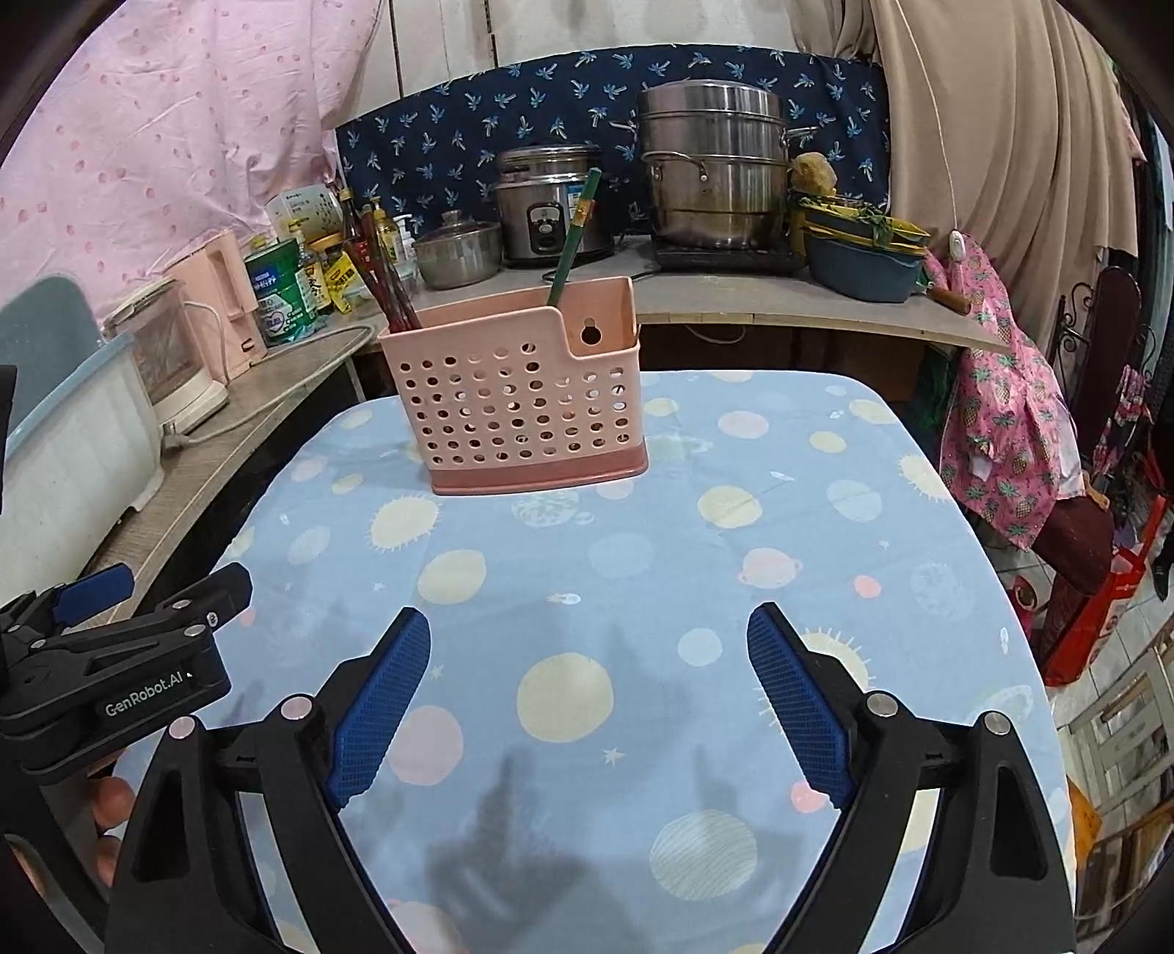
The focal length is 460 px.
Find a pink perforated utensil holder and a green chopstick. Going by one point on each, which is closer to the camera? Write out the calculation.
Pink perforated utensil holder: pixel (519, 392), depth ≈ 31.5 cm
Green chopstick: pixel (585, 203), depth ≈ 23.3 cm
Depths: 23.3 < 31.5
Answer: green chopstick
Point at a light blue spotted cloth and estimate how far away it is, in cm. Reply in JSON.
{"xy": [588, 780], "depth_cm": 19.1}
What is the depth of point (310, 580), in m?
0.311
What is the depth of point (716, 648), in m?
0.240
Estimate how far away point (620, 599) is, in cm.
27.5
